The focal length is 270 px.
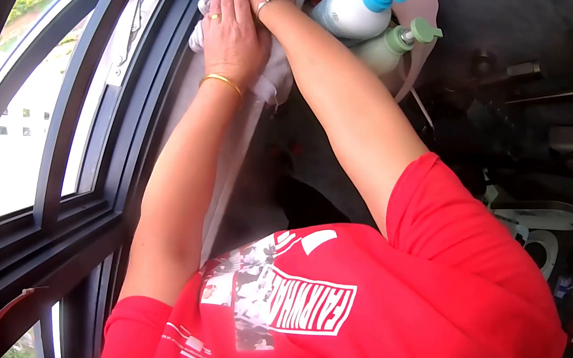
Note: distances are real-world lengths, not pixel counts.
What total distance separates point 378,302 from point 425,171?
0.352ft

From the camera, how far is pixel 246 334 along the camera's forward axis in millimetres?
189

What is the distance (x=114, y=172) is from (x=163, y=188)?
0.446 ft

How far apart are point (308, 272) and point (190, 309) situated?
111mm

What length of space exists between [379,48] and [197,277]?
0.361m

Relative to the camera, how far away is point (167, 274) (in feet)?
0.730

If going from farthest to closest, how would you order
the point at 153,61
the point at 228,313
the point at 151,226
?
the point at 153,61 > the point at 151,226 > the point at 228,313

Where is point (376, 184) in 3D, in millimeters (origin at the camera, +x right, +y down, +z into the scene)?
(89, 5, 257)

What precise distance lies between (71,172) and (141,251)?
23.0cm

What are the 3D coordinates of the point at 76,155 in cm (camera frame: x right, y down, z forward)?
(-31.7, -3.7, 32.5)

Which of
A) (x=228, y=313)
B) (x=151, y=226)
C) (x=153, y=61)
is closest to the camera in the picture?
(x=228, y=313)

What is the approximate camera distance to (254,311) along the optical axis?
226 millimetres

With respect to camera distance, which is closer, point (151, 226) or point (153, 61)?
point (151, 226)

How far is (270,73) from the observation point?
1.243ft

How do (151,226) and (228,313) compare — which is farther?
(151,226)

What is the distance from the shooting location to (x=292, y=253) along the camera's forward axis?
269 mm

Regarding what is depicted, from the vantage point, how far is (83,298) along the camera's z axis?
32.1 cm

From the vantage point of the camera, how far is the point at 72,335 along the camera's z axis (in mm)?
293

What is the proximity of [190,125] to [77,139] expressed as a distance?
0.209 meters

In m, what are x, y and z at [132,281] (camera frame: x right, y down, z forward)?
(-0.142, 0.097, 0.214)

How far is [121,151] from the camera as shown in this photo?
331 millimetres

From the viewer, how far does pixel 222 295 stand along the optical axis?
0.760 ft
